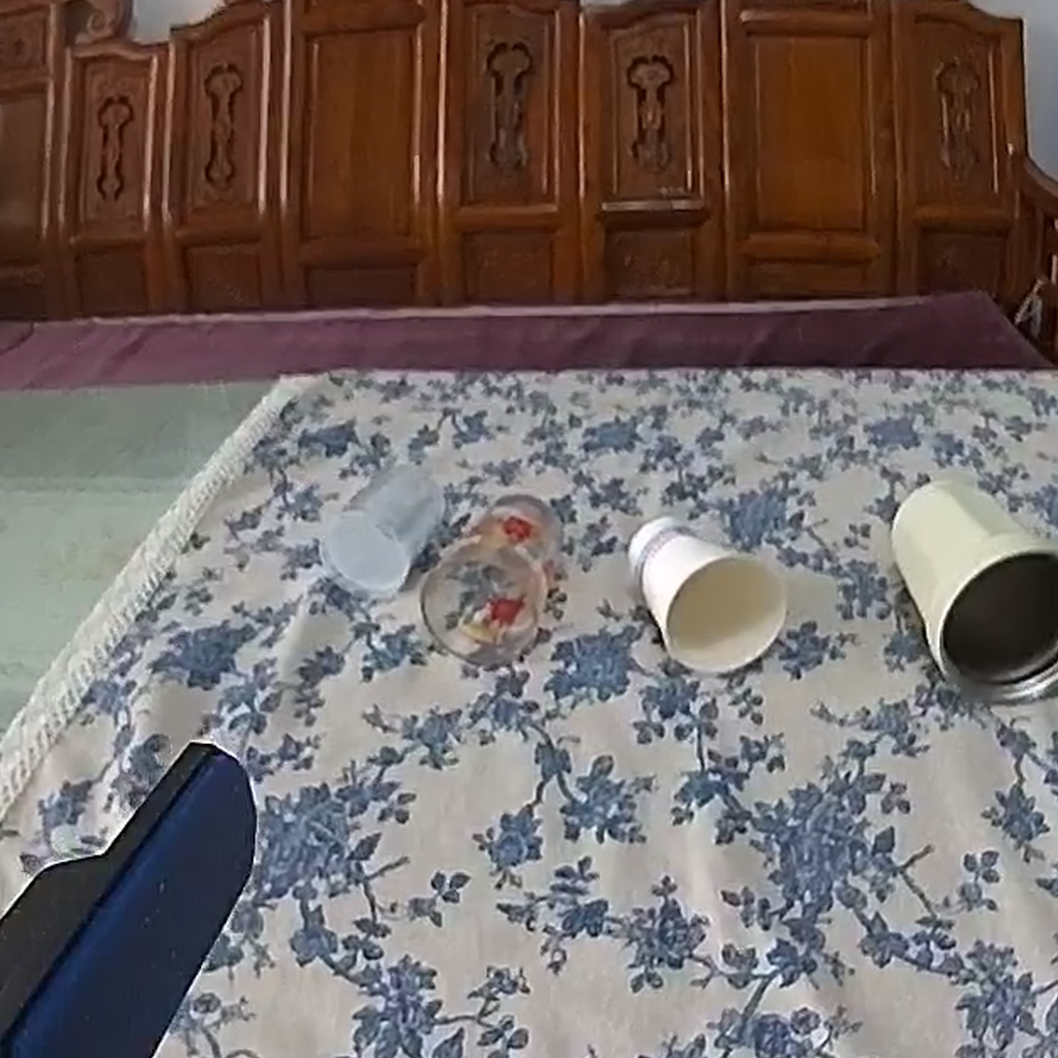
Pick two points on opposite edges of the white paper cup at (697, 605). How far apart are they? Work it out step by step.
Actual size ≈ 6.5 cm
Opposite edges: (674, 655), (724, 548)
Size in the image = √((724 - 674)² + (655 - 548)²) = 118 px
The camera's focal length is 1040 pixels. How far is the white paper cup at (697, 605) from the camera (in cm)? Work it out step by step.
Depth = focal length × actual size / size in the image = 1040 × 6.5 / 118 = 57.3 cm
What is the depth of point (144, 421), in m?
0.88
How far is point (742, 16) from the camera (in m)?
1.53
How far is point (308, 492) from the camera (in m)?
0.75
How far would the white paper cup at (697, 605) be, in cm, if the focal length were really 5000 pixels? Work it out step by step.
Depth = focal length × actual size / size in the image = 5000 × 6.5 / 118 = 275.4 cm
